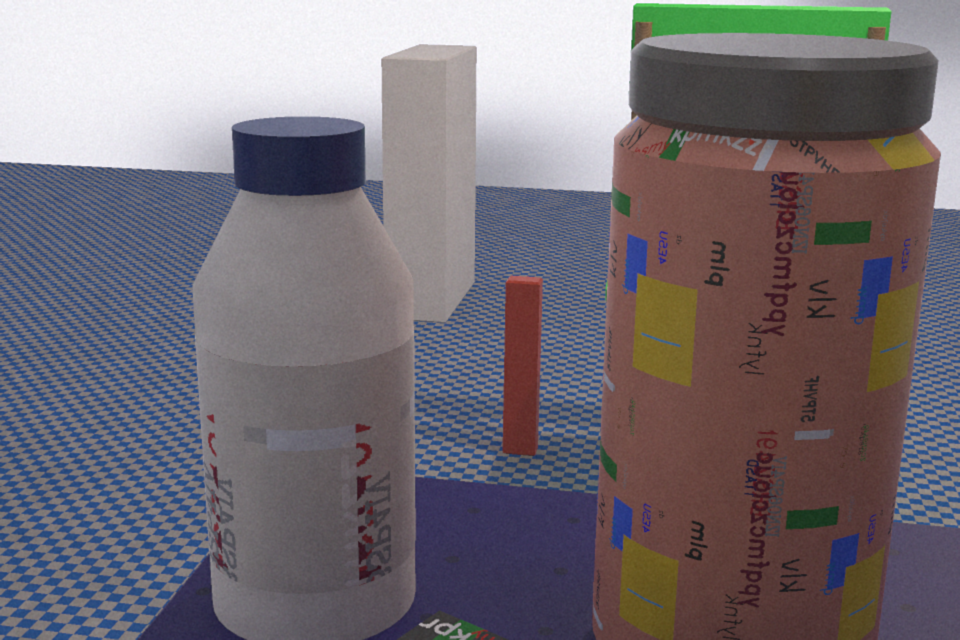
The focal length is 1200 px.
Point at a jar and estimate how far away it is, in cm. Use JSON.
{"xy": [760, 334], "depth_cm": 22.8}
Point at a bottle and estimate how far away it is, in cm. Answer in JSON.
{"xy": [306, 392], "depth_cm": 26.5}
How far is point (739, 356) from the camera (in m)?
0.230
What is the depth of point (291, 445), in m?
0.268
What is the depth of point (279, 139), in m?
0.258
